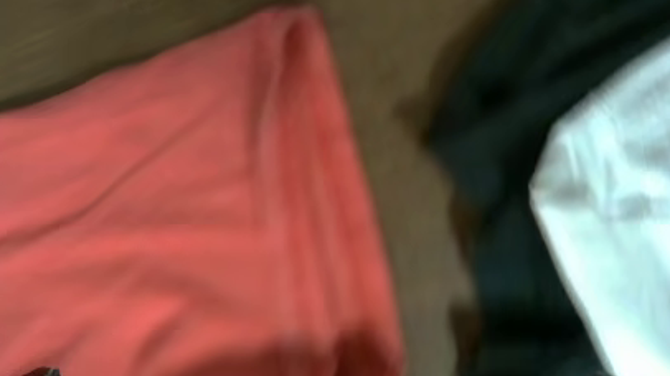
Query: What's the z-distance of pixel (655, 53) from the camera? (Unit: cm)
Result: Approximately 17.7 cm.
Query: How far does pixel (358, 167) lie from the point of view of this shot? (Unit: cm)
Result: Approximately 19.7 cm.
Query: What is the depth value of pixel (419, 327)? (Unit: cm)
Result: Approximately 20.4 cm.
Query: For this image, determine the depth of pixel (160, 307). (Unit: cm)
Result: Approximately 21.0 cm.
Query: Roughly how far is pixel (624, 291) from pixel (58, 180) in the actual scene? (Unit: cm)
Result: Approximately 20.9 cm.
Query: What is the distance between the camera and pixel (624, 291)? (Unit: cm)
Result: Approximately 17.6 cm.
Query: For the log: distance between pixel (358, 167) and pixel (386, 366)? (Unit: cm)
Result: Approximately 7.8 cm.
